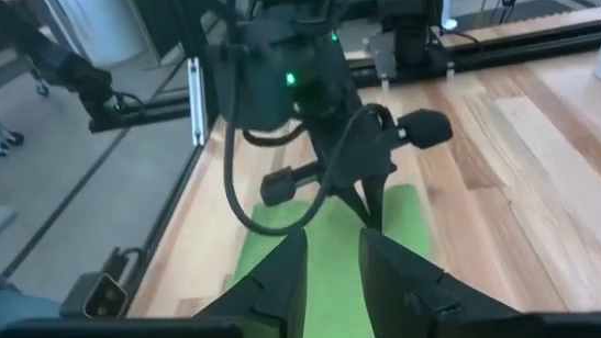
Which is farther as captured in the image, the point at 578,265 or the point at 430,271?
the point at 578,265

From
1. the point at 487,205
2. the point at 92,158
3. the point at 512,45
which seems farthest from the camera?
the point at 92,158

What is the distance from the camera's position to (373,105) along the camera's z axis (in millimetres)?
295

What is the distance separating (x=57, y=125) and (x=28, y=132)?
295mm

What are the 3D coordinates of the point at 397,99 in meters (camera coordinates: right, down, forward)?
(0.154, -0.110, 0.574)

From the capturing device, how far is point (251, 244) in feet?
1.299

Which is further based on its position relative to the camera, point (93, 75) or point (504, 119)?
point (93, 75)

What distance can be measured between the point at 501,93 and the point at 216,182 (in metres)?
0.432

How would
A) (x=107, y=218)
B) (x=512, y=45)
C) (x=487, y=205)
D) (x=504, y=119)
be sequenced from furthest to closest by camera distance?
(x=107, y=218) → (x=512, y=45) → (x=504, y=119) → (x=487, y=205)

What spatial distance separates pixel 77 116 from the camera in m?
3.214

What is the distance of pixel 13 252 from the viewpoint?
183.5 cm

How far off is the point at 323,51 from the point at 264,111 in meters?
0.074

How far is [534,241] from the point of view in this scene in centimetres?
32.3

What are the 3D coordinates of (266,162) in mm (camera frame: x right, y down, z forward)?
(-49, -8, 514)

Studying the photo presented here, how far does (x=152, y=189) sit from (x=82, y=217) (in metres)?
0.398

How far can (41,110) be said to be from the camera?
3550 millimetres

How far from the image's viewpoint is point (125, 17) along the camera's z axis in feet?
13.199

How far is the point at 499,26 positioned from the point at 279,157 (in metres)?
0.497

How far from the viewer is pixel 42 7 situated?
356.9 cm

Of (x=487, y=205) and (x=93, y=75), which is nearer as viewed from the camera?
(x=487, y=205)

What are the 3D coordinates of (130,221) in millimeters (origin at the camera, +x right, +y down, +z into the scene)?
(-887, 272, 1844)

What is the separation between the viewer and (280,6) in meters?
0.279

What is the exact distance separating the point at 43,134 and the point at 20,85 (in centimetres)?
126.9
